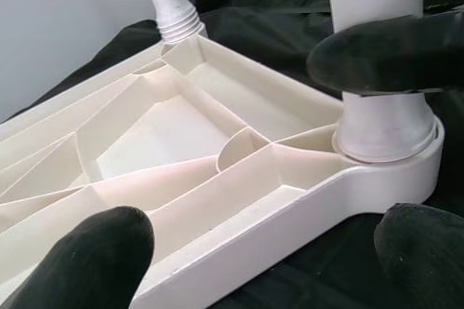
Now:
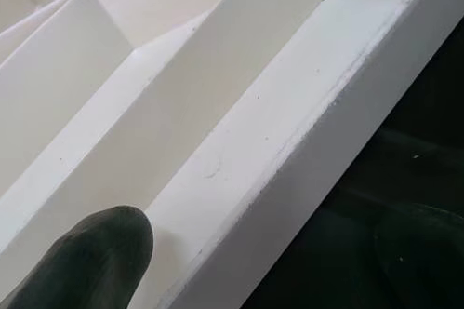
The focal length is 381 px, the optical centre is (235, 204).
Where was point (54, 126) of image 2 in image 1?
hidden
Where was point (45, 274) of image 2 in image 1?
on the gripper
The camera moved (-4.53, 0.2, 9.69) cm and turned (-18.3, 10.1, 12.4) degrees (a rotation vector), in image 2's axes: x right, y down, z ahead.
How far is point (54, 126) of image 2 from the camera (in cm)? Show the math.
In image 1: hidden, so can't triangulate
Estimated depth ≈ 17.7 cm
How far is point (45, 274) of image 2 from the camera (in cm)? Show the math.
In image 1: it moves with the camera, so can't triangulate
Estimated depth ≈ 6.3 cm
